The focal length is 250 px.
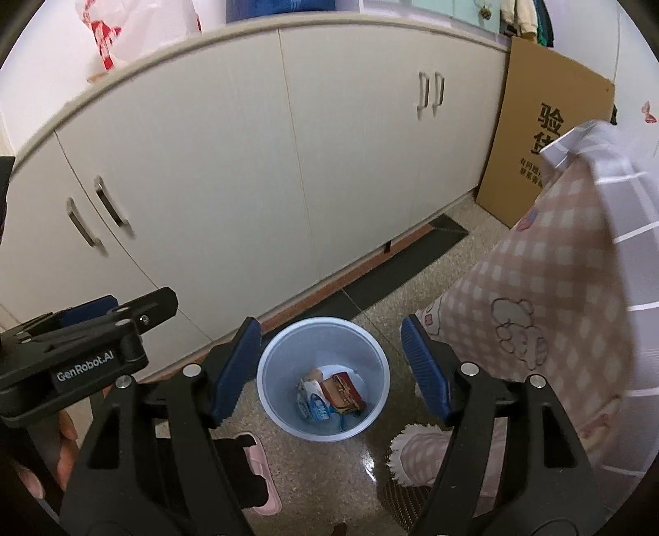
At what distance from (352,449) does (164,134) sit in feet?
2.609

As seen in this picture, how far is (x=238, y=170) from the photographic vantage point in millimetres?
414

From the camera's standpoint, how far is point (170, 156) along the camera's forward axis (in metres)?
0.320

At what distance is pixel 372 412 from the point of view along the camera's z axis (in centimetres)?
37.4

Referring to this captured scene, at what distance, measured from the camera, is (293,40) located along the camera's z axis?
0.298 meters

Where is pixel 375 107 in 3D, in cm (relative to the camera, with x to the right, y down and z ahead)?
(9.5, -32.1, 48.3)

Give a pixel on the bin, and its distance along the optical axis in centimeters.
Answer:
(268, 396), 41.9 centimeters

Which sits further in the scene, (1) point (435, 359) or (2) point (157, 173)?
(2) point (157, 173)

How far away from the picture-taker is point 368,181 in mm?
626

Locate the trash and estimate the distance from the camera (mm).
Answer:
(330, 396), 580 mm

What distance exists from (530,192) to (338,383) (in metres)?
1.030

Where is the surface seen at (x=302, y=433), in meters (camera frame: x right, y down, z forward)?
(-0.051, 0.312, 0.361)

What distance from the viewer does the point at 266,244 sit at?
570 mm

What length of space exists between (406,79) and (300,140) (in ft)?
0.979

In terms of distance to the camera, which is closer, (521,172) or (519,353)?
(519,353)

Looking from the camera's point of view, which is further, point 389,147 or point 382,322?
point 382,322

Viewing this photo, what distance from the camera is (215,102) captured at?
1.015 feet

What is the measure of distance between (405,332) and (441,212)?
1.076 m

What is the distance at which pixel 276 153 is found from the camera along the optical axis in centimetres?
43.7
